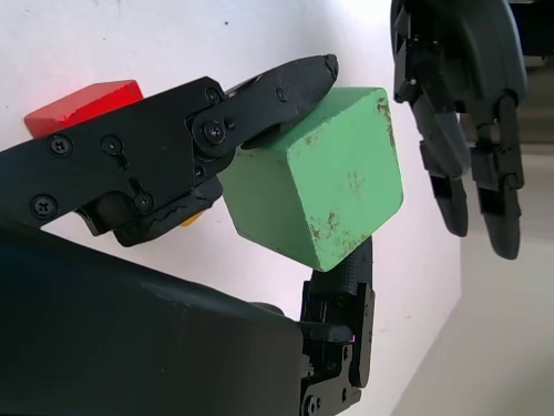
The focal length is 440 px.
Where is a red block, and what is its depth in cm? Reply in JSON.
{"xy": [83, 108], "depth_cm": 21.1}
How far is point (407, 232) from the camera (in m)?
0.66
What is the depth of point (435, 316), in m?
0.83
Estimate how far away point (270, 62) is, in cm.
37.0
